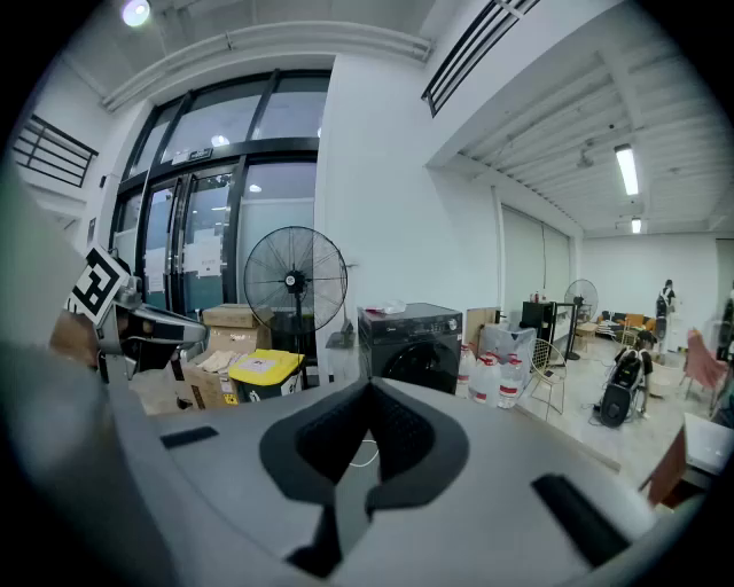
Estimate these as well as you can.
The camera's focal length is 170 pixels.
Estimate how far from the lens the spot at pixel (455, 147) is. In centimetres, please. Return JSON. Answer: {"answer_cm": 134.3}
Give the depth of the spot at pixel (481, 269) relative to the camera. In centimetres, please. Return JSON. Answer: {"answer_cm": 199.9}
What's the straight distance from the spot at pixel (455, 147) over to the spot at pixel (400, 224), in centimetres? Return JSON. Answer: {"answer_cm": 101.0}
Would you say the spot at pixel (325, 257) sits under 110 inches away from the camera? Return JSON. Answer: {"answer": true}
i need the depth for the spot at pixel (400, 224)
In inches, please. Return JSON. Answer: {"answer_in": 67.2}
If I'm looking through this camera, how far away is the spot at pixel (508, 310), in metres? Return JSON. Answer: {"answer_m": 2.336}
